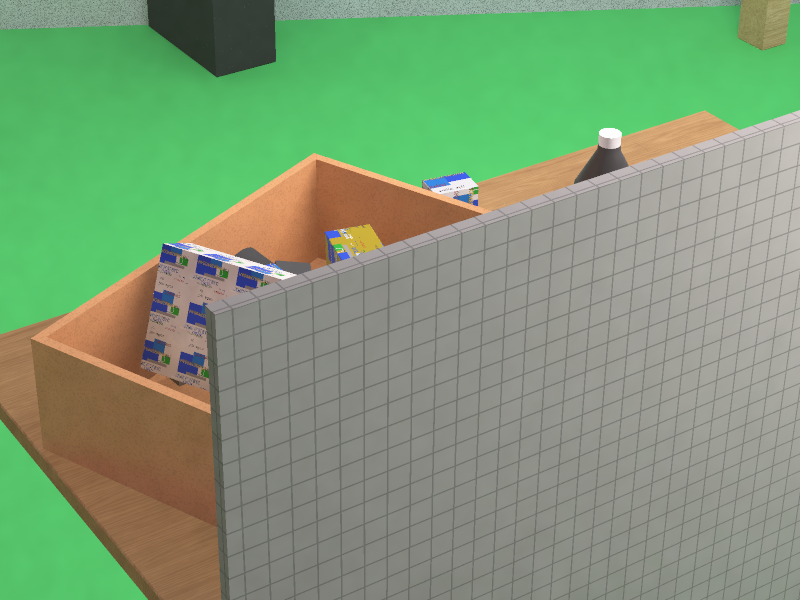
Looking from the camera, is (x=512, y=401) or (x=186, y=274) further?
(x=186, y=274)

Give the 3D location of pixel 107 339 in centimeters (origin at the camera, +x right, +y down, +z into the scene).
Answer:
(-38.1, 5.1, 245.8)

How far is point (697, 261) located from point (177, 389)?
0.769 m

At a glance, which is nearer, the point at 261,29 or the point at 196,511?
the point at 196,511

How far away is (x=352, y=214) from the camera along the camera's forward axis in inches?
108.77

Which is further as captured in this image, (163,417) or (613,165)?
(613,165)

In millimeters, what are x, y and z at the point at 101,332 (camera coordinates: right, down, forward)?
(-386, 42, 2443)

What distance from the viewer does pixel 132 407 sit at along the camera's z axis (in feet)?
7.521

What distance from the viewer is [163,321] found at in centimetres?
248.1

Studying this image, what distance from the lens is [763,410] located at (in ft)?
7.735

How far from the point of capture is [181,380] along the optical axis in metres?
2.469

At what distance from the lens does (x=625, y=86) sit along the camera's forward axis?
17.987 ft

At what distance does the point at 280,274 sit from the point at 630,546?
0.559 m

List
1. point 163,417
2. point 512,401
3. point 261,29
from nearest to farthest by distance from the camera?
point 512,401 < point 163,417 < point 261,29

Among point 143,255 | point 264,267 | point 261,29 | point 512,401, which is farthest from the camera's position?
point 261,29

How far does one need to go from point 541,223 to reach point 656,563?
599 mm

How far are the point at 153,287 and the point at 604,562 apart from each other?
697 mm

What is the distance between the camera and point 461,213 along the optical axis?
2.643m

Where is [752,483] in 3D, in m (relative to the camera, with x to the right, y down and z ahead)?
(0.451, 0.235, 2.417)

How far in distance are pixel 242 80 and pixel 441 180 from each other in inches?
103.51

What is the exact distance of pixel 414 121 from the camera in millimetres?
5281

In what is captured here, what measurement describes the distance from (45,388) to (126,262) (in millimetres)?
2267

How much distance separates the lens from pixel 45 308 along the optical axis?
14.573 feet
